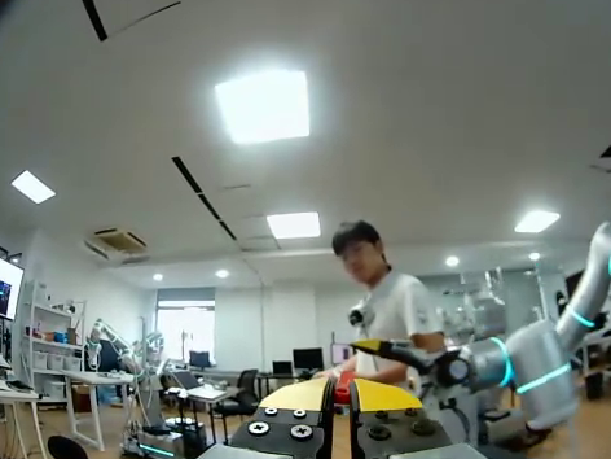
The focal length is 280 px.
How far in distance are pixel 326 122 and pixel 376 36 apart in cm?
78.4

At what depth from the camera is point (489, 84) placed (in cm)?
144.5

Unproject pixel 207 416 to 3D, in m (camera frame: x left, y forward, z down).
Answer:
(1.603, 3.256, 2.725)

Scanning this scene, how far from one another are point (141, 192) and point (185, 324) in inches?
144.63

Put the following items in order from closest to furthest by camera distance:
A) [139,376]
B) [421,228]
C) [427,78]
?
[427,78]
[139,376]
[421,228]

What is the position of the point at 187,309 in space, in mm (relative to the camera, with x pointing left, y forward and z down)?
(2588, 5330, 1611)

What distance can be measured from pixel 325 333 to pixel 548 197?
4398 millimetres

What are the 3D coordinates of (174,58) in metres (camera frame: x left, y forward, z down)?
(0.857, 1.335, -1.080)

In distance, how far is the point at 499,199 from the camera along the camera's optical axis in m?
2.76

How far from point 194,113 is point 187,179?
0.81 meters

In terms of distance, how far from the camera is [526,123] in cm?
167.3

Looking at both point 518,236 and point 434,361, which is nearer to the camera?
point 434,361

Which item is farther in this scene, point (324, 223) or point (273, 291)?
point (273, 291)

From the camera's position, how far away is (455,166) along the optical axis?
2.34 m

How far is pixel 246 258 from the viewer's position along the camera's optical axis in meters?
4.03

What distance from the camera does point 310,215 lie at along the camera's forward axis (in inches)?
125.31

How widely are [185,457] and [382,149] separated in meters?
3.26

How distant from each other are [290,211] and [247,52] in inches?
75.79

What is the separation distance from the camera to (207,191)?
8.687 ft

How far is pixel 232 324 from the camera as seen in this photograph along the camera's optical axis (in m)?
5.08

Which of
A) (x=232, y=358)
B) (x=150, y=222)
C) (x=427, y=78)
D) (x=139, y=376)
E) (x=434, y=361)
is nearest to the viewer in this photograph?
(x=434, y=361)

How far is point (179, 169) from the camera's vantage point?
2.29 m

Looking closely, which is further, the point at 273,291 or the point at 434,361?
the point at 273,291
